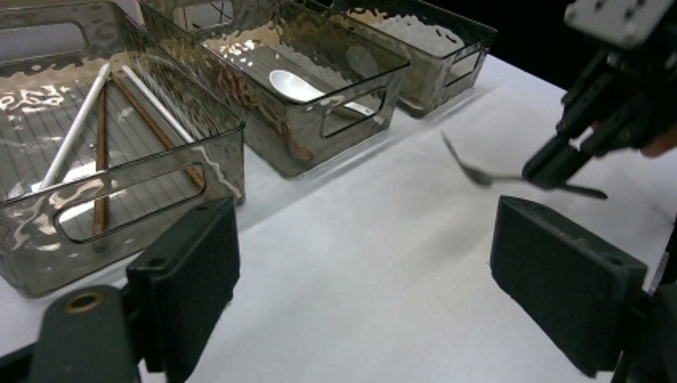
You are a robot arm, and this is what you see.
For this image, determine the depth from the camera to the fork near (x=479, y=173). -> 35.6 cm
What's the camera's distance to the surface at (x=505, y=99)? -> 48.0 cm
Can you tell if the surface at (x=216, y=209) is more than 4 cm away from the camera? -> yes
